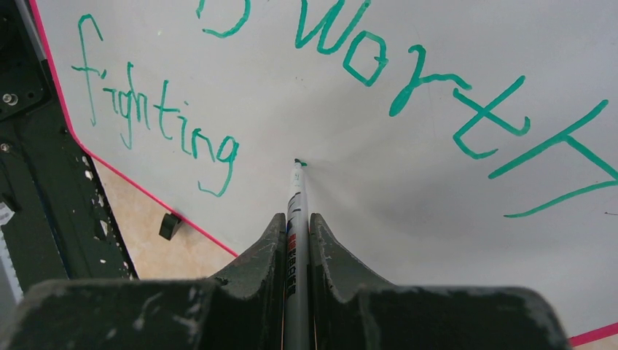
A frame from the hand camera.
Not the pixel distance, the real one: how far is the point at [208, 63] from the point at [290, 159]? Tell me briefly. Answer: roughly 7.4 centimetres
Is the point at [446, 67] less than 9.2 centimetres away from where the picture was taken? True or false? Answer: false
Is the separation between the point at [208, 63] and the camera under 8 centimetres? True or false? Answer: false
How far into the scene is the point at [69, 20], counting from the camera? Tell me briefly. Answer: It's about 22.2 centimetres away.
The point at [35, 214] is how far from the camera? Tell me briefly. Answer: Roughly 34.1 centimetres.
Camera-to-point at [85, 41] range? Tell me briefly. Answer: Around 22.7 centimetres.
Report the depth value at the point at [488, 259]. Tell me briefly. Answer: The depth is 16.9 centimetres.
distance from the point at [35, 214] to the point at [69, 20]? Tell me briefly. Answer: About 23.3 centimetres.
